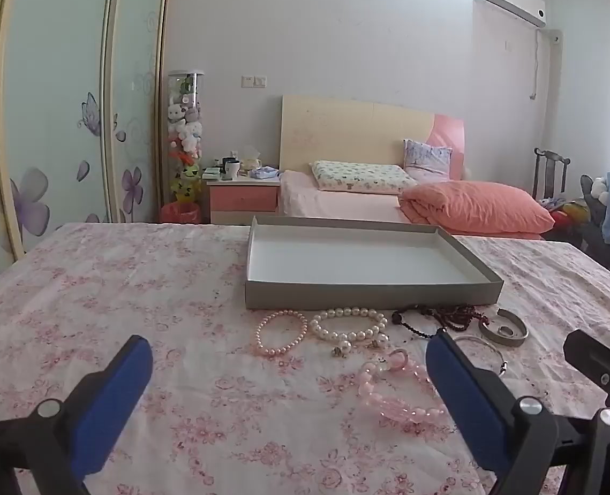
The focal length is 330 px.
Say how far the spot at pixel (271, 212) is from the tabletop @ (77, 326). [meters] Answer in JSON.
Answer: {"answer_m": 1.850}
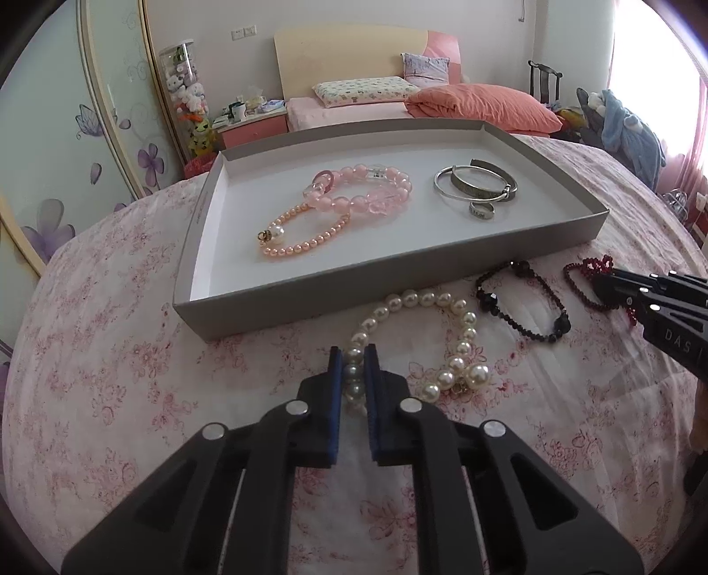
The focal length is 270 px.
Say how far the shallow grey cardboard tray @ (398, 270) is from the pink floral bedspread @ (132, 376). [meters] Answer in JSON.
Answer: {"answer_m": 0.170}
